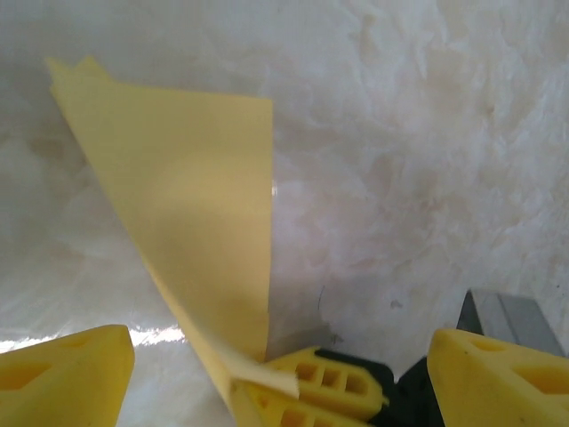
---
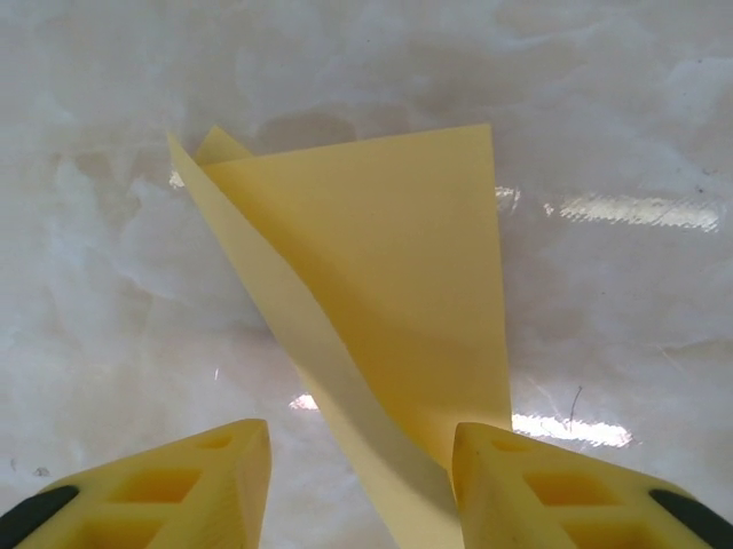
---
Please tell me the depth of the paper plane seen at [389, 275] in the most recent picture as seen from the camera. Close to 11.2 centimetres.
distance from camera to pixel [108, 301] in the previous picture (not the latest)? Depth: 13.0 centimetres.
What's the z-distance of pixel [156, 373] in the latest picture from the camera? Looks like 13.2 centimetres.
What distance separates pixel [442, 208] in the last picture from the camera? Around 10.7 centimetres.
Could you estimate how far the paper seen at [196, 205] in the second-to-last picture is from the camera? Roughly 14.2 centimetres.
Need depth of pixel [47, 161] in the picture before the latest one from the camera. Somewhere near 11.1 centimetres.
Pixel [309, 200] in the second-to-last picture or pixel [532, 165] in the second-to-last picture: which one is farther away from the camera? I think pixel [532, 165] in the second-to-last picture.
